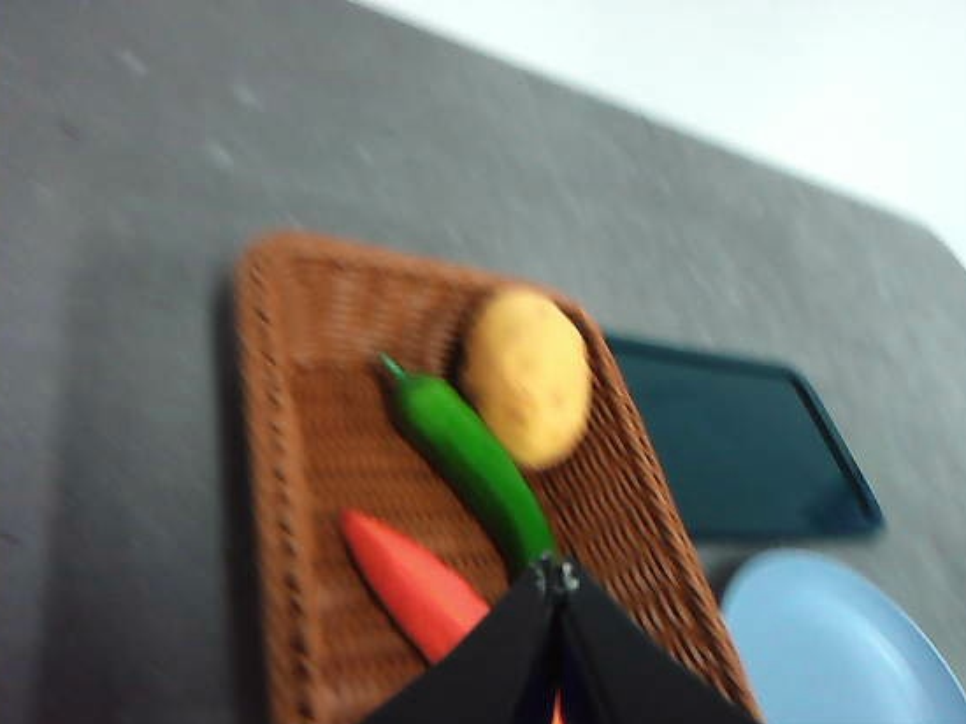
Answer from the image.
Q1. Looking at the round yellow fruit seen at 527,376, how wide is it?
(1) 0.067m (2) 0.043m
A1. (1)

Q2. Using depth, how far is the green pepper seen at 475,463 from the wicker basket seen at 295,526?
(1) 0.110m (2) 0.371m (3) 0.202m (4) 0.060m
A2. (1)

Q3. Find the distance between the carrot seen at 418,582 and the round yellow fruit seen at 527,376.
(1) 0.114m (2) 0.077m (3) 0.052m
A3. (1)

